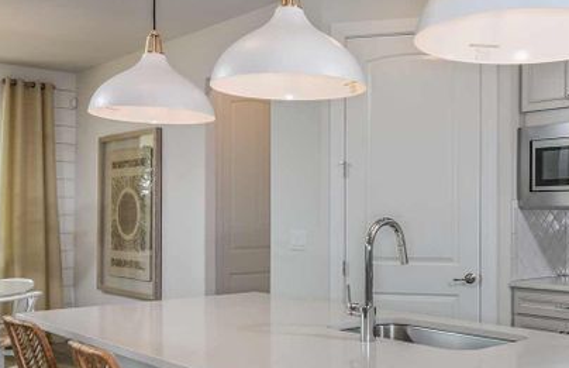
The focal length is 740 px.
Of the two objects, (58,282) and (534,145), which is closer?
(534,145)

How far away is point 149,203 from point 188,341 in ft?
12.7

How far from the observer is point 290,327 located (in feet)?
8.46

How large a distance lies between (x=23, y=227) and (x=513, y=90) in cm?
465

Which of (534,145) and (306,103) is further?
(306,103)

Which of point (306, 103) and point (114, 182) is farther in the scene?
point (114, 182)

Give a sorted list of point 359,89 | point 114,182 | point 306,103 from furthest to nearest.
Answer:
point 114,182 > point 306,103 > point 359,89

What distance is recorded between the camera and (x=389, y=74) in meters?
4.24

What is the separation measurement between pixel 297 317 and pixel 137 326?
0.58 metres

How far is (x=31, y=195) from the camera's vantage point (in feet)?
22.8

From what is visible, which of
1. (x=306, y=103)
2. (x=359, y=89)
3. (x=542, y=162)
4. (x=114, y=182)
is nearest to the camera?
(x=359, y=89)

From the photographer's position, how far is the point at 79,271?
286 inches

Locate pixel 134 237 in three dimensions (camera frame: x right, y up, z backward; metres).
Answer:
(-1.25, -0.45, -6.39)

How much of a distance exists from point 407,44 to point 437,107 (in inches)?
15.9

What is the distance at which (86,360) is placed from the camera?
2064 millimetres

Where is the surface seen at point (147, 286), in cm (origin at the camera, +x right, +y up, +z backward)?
(-110, -84, -616)

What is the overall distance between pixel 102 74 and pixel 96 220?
1.33 metres

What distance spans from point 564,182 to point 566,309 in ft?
2.23

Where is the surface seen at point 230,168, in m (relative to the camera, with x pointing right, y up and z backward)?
(-0.40, 0.12, -5.73)

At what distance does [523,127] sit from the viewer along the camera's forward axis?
4106 millimetres

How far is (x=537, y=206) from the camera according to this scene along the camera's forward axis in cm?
400

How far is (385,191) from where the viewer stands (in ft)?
13.9

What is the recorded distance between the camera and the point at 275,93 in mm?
2662
